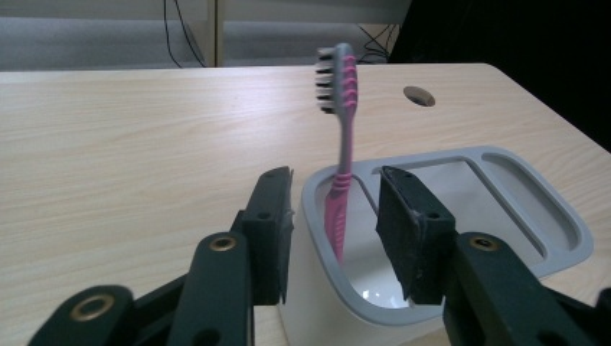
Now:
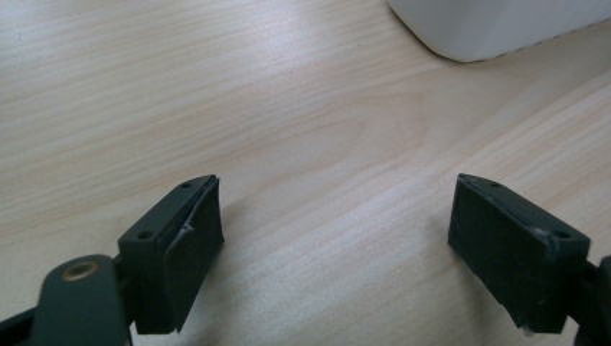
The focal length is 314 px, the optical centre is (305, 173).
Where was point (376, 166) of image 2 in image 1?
out of view
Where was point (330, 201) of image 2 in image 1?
out of view
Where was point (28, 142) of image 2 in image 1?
out of view
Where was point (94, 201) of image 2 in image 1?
out of view
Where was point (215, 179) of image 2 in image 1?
on the gripper
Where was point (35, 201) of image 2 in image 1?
out of view
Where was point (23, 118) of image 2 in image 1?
out of view
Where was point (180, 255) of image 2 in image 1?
on the gripper
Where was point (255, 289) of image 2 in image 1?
out of view
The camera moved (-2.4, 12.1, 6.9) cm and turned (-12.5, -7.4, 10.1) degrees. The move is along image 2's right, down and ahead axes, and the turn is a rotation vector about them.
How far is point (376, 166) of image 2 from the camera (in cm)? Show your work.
Match in image 1: out of view, so can't triangulate
Depth ≈ 11.8 cm
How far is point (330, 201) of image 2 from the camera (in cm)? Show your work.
Match in image 1: out of view, so can't triangulate
Depth ≈ 11.1 cm
